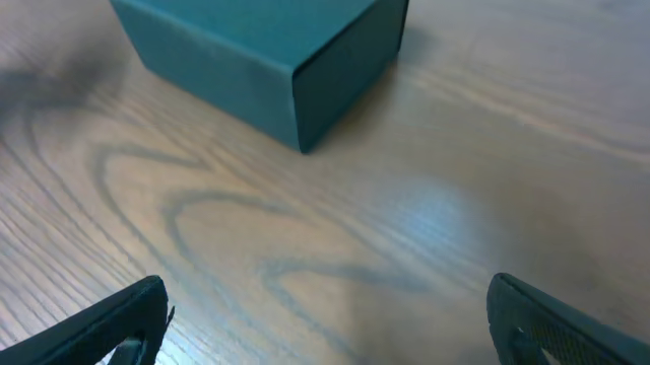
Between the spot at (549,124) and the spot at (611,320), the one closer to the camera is the spot at (611,320).
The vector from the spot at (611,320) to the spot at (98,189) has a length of 381mm.
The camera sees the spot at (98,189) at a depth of 270mm.
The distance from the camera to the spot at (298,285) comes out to 222mm.
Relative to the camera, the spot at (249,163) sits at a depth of 280mm.
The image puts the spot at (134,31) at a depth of 298mm.
